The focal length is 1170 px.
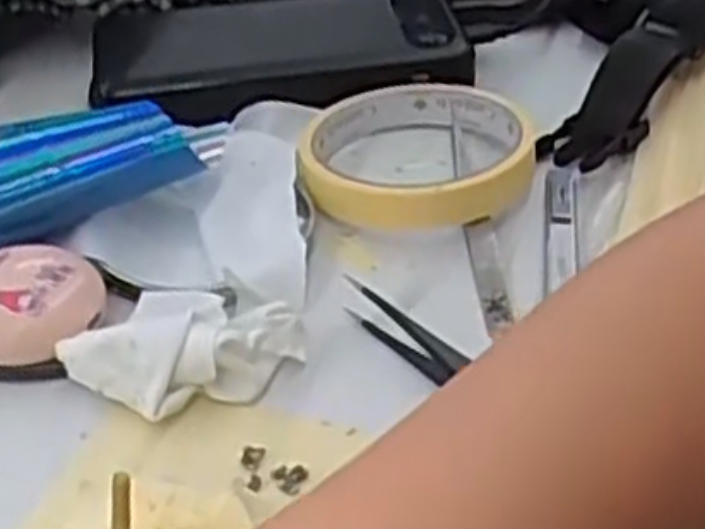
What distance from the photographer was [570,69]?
0.539 m

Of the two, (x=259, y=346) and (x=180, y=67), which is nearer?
(x=259, y=346)

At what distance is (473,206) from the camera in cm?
42.0

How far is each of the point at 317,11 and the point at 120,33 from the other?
86 millimetres

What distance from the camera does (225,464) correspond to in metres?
0.335

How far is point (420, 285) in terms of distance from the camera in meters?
0.403

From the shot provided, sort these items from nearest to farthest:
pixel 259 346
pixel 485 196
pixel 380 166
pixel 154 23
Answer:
1. pixel 259 346
2. pixel 485 196
3. pixel 380 166
4. pixel 154 23

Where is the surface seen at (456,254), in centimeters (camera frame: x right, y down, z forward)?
(3.7, -0.3, 41.3)

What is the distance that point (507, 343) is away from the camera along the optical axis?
251 mm

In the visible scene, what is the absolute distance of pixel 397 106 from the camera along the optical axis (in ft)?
1.588

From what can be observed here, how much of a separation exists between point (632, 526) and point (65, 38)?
1.305 feet

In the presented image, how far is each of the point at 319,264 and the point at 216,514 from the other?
0.144m

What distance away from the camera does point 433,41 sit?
49.2cm

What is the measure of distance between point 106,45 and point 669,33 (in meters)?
0.238

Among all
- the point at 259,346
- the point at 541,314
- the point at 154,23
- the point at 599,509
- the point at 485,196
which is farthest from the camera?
the point at 154,23

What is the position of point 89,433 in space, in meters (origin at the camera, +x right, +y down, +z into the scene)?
(-0.078, 0.051, 0.351)

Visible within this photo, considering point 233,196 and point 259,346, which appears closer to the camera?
point 259,346

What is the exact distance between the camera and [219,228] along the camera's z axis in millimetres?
424

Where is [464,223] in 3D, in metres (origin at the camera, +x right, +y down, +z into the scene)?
(0.040, -0.015, 0.423)

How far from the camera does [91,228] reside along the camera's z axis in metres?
0.418

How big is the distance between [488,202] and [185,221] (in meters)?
0.111

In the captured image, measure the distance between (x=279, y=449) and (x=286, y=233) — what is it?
99mm

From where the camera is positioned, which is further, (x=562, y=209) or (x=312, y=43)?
(x=312, y=43)
